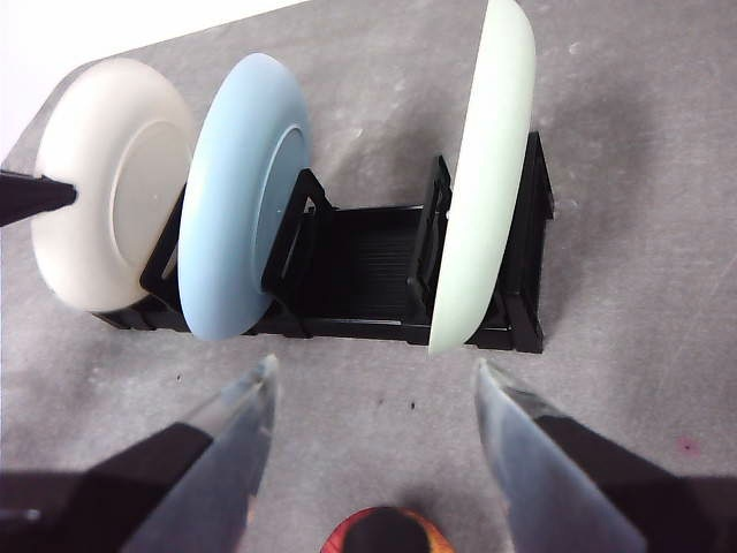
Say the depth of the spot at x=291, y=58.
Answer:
25.1 inches
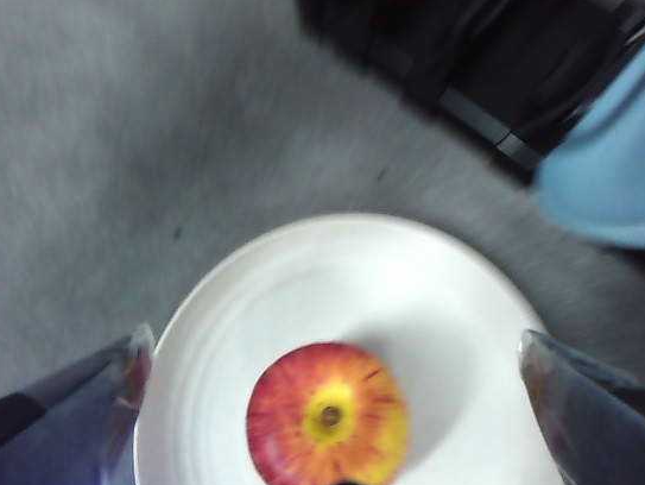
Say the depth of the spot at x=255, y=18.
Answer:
13.6 inches
